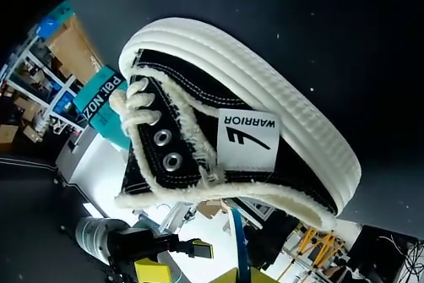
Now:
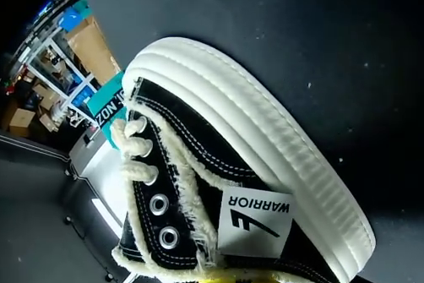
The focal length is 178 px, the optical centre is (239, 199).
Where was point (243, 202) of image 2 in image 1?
[236, 120]
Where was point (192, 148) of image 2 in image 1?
[190, 91]
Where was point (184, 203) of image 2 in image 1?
[185, 131]
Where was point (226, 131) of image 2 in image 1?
[218, 74]
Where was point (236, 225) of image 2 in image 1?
[232, 139]
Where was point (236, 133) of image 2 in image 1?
[225, 74]
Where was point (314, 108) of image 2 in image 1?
[284, 51]
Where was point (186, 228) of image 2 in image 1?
[188, 151]
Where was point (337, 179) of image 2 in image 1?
[312, 107]
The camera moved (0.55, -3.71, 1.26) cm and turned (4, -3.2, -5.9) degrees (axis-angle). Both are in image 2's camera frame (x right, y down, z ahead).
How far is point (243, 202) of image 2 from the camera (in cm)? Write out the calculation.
Match in image 1: (236, 120)
Lens distortion: too large to triangulate
Estimated depth ≈ 7.9 cm
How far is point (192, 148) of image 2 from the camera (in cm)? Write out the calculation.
Match in image 1: (190, 91)
Lens distortion: too large to triangulate
Estimated depth ≈ 8.6 cm
